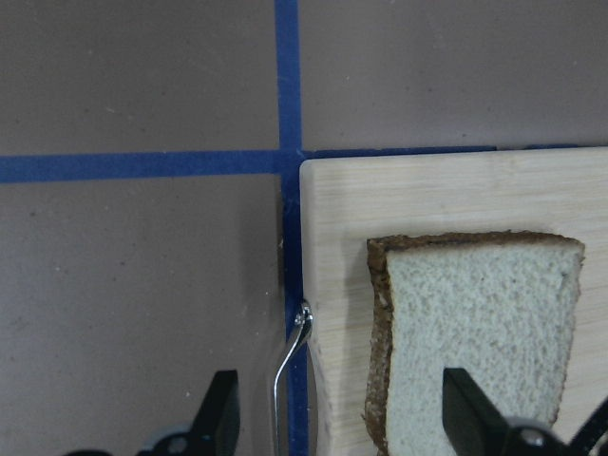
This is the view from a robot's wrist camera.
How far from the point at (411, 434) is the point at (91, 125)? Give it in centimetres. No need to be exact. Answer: 18 centimeters
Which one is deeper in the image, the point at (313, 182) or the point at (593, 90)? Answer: the point at (593, 90)
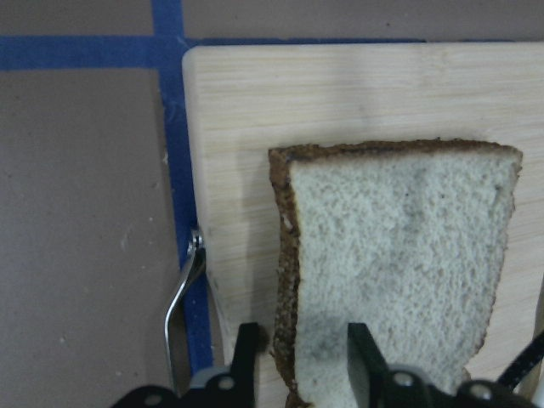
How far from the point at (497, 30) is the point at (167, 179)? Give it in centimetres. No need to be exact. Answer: 16 centimeters
